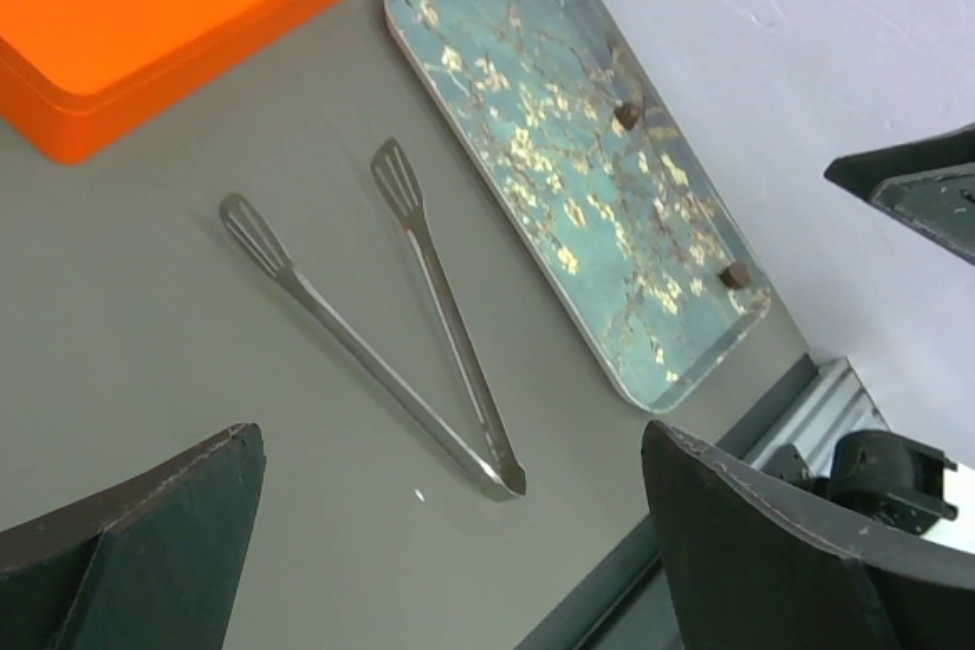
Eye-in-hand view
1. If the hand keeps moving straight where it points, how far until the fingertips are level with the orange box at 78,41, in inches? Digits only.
10.1
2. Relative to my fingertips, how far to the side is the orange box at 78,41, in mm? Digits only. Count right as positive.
-195
